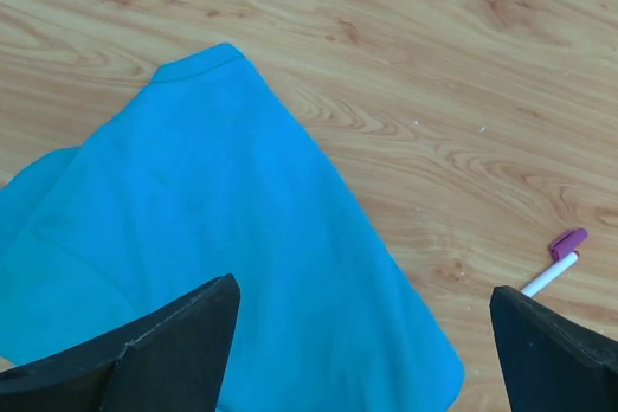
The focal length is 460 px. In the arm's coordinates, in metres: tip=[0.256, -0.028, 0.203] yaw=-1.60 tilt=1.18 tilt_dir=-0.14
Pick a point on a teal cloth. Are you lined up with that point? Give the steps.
Teal cloth: at (204, 185)
Spot straight below the gripper: (294, 328)
Offset right in the image ≈ -0.067 m
Offset up in the image ≈ 0.088 m
Image right, in the arm's axes = (cos(yaw), sin(yaw)) = (cos(-1.60), sin(-1.60)) = (-0.029, -1.000)
Image up, in the arm's axes = (-sin(yaw), cos(yaw)) = (1.000, -0.029)
Move = offset right * image right + offset up * image up = -0.067 * (-0.029, -1.000) + 0.088 * (1.000, -0.029) = (0.090, 0.064) m
Goal = tip + move = (0.256, -0.028) + (0.090, 0.064) = (0.346, 0.036) m
Distance to move = sqrt(0.090^2 + 0.064^2) = 0.110 m
Lined up (within 0.02 m)? 0.110 >= 0.02, so no
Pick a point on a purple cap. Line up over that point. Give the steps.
Purple cap: at (572, 238)
Spot straight below the gripper: (294, 328)
Offset right in the image ≈ 0.240 m
Offset up in the image ≈ 0.090 m
Image right, in the arm's axes = (cos(yaw), sin(yaw)) = (cos(-1.60), sin(-1.60)) = (-0.029, -1.000)
Image up, in the arm's axes = (-sin(yaw), cos(yaw)) = (1.000, -0.029)
Move = offset right * image right + offset up * image up = 0.240 * (-0.029, -1.000) + 0.090 * (1.000, -0.029) = (0.083, -0.243) m
Goal = tip + move = (0.256, -0.028) + (0.083, -0.243) = (0.339, -0.271) m
Distance to move = sqrt(0.083^2 + (-0.243)^2) = 0.257 m
Lined up before moving (within 0.02 m)? 0.257 >= 0.02, so no
